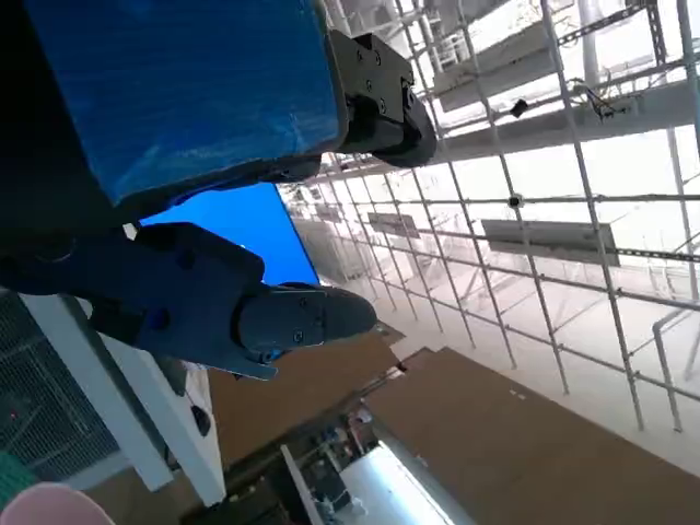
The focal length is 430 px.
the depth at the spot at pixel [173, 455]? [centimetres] About 98.5 centimetres
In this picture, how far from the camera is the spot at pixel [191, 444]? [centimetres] About 95.8 centimetres
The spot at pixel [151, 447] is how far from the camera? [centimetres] About 93.5 centimetres
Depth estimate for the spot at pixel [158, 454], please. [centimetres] About 94.1 centimetres
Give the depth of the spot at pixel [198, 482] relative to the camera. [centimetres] About 97.4 centimetres
